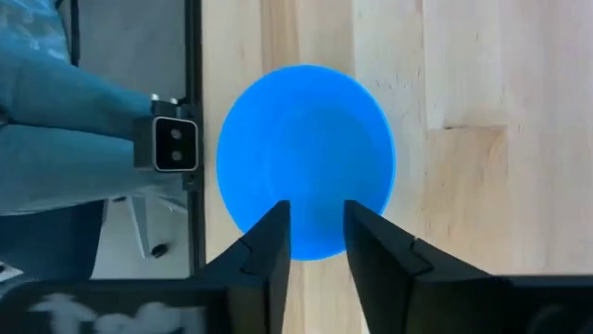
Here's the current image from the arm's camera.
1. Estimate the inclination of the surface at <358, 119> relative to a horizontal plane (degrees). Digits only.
55
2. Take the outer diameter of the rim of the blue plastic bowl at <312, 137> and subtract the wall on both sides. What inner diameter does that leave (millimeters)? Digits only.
109
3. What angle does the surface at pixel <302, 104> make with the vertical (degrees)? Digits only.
31
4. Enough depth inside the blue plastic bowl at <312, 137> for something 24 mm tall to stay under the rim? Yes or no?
Yes.
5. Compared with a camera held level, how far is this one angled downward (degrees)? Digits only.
65
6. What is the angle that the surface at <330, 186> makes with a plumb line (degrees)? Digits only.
84
